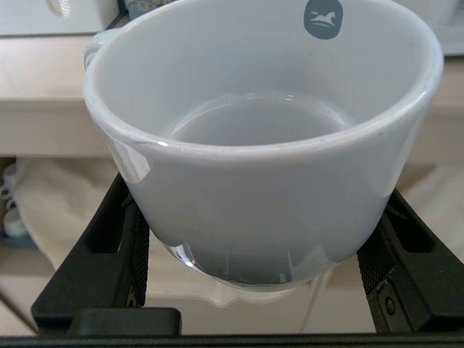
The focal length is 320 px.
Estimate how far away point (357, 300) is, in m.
0.76
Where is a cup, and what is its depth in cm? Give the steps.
Position in the image: (9, 174)
Opposite edges: (3, 199), (13, 163)
Apparent span = √((13 - 3)² + (199 - 163)²) = 37 px
Actual span ≈ 10.0 cm
Depth = focal length · actual span / apparent span = 320 · 10.0 / 37 = 86.5 cm
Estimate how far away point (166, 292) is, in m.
0.75
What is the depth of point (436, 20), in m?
0.43
